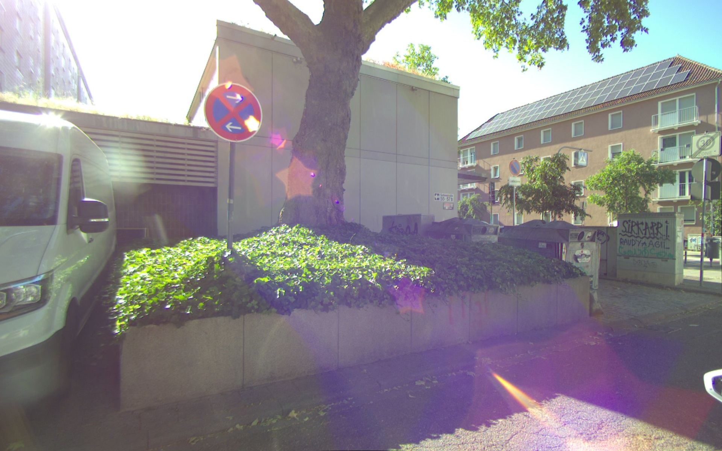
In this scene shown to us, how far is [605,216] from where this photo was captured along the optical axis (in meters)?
34.0

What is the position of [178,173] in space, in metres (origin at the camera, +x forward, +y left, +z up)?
(10.70, 5.36, 1.53)

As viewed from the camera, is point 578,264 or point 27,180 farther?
point 578,264

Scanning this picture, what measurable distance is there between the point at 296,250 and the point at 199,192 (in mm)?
7944

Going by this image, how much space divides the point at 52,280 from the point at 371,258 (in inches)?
129

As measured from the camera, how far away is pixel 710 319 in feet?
21.4

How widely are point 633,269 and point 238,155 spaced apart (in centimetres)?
1208

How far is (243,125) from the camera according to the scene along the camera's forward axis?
408 cm

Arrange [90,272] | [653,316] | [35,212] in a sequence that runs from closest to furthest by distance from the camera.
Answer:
[35,212], [90,272], [653,316]

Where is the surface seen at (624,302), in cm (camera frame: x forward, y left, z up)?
(756, -532, -146)

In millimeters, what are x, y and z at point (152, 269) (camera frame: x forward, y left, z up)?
(4189, 2396, -446)

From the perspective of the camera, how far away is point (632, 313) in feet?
22.1

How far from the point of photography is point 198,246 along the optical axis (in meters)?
5.71

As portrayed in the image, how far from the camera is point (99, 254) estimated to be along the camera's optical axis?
5.80 m

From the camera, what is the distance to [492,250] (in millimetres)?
6287

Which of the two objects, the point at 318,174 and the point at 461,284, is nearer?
the point at 461,284

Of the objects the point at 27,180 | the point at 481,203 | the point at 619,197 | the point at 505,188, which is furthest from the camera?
the point at 481,203

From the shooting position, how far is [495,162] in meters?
44.7

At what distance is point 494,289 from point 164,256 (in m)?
4.49

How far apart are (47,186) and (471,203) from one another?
42.9 m

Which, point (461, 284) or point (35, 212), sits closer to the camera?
point (35, 212)

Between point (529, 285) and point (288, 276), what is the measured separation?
12.6ft

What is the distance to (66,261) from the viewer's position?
3.38m
